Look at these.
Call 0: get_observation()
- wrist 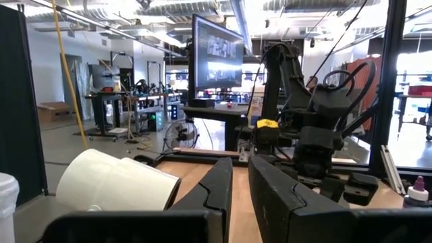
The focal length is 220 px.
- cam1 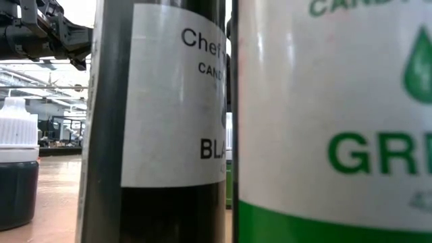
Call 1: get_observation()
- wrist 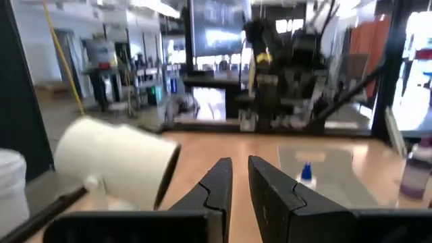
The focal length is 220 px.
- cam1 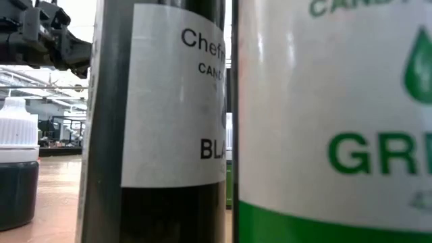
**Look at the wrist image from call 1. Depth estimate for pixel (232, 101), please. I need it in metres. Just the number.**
1.21

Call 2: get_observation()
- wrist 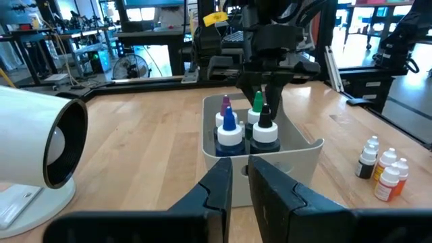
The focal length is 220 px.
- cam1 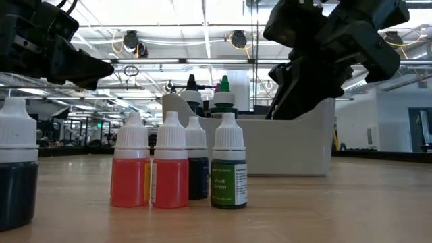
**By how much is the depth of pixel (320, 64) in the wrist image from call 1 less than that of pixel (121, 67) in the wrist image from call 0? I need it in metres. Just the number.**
4.25

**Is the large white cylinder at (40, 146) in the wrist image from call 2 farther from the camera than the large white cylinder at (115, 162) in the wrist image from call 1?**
nope

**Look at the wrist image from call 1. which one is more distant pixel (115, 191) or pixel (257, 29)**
pixel (257, 29)

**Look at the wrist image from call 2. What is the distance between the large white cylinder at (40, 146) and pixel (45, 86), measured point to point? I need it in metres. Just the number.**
4.25

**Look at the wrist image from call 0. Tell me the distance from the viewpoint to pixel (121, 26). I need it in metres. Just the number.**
4.92

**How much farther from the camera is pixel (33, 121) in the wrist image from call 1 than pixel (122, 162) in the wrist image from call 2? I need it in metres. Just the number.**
1.70

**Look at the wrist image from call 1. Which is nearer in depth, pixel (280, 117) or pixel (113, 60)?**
pixel (280, 117)

